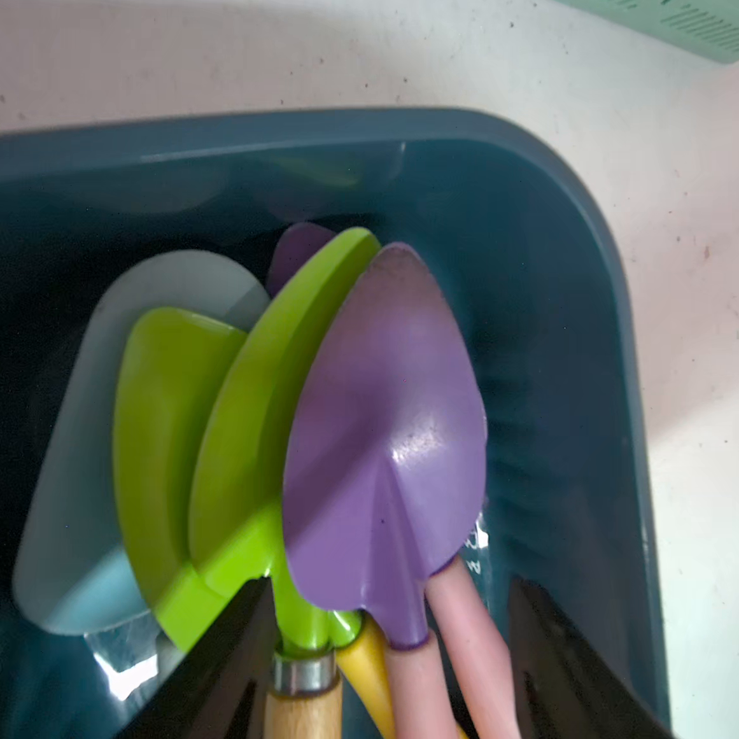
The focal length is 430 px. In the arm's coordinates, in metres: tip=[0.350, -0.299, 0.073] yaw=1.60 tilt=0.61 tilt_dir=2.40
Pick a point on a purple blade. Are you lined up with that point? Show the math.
Purple blade: at (387, 442)
Where the gripper would land if it went straight down: (343, 550)
Gap right in the picture ≈ 0.013 m
Gap up in the picture ≈ 0.028 m
Picture right, in the arm's axes = (cos(yaw), sin(yaw)) = (cos(1.60), sin(1.60)) = (-0.029, 1.000)
Picture up, in the arm's axes = (-sin(yaw), cos(yaw)) = (-1.000, -0.029)
Move = gap right * picture right + gap up * picture up = 0.013 * (-0.029, 1.000) + 0.028 * (-1.000, -0.029) = (-0.028, 0.012) m
Goal = tip + move = (0.350, -0.299) + (-0.028, 0.012) = (0.322, -0.287) m
Length of the move = sqrt((-0.028)^2 + 0.012^2) = 0.030 m
Lined up (within 0.02 m)? 0.030 >= 0.02, so no
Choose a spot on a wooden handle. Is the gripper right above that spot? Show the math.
Wooden handle: at (303, 724)
Where the gripper would land if it went straight down: (343, 550)
Gap right in the picture ≈ -0.012 m
Gap up in the picture ≈ -0.043 m
Picture right, in the arm's axes = (cos(yaw), sin(yaw)) = (cos(1.60), sin(1.60)) = (-0.029, 1.000)
Picture up, in the arm's axes = (-sin(yaw), cos(yaw)) = (-1.000, -0.029)
Move = gap right * picture right + gap up * picture up = -0.012 * (-0.029, 1.000) + (-0.043) * (-1.000, -0.029) = (0.043, -0.011) m
Goal = tip + move = (0.350, -0.299) + (0.043, -0.011) = (0.393, -0.310) m
Length of the move = sqrt(0.043^2 + (-0.011)^2) = 0.044 m
Lined up (within 0.02 m)? 0.044 >= 0.02, so no
